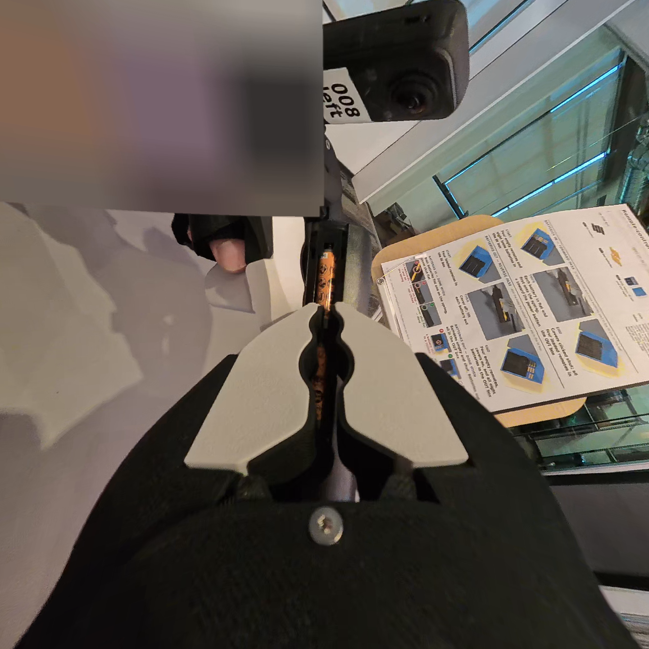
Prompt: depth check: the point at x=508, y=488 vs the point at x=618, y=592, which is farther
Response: The point at x=618, y=592.

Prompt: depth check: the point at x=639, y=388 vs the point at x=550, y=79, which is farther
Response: The point at x=639, y=388.

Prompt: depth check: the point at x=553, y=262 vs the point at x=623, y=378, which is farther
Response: The point at x=553, y=262.

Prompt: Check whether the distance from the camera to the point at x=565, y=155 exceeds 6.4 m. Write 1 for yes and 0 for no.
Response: 0

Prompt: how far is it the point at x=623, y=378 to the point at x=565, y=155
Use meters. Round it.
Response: About 5.4 m.

